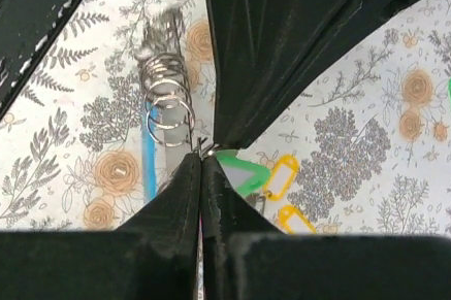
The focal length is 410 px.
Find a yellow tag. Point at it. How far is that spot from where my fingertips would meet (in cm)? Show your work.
Where the fingertips would meet: pixel (201, 165), depth ≈ 14.9 cm
Yellow tag: pixel (286, 169), depth ≈ 39.9 cm
Forward = object depth - fingertip depth = 39.9 - 14.9 = 25.0 cm
Right of the fingertips ≈ 8.2 cm
Down from the fingertips ≈ 3.5 cm
Total distance = √(forward² + right² + down²) = √(25.0² + 8.2² + 3.5²) = 26.5 cm
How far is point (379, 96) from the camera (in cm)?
42.4
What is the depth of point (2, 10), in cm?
34.5
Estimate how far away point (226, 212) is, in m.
0.090
